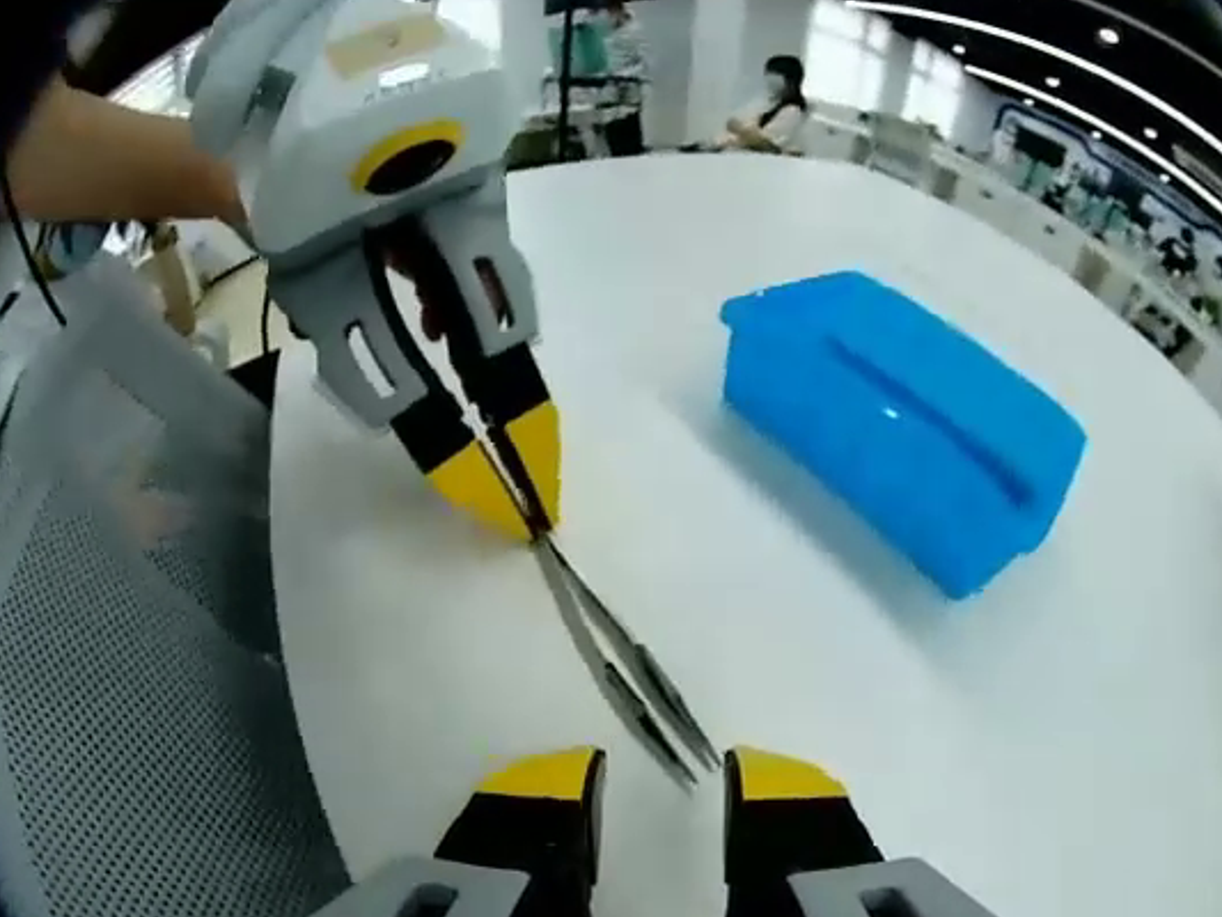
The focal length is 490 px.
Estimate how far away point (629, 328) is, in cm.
28.4
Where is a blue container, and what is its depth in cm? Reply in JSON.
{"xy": [952, 491], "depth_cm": 15.2}
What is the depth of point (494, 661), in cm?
15.6
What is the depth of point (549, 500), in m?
0.180
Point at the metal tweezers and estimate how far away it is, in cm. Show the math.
Location: (578, 606)
Edges: (593, 678), (640, 645)
Size in the image = √((640 - 593)² + (678 - 645)²) = 57 px
Real size ≈ 1.9 cm
Depth = focal length × real size / size in the image = 490 × 1.9 / 57 = 16.3 cm
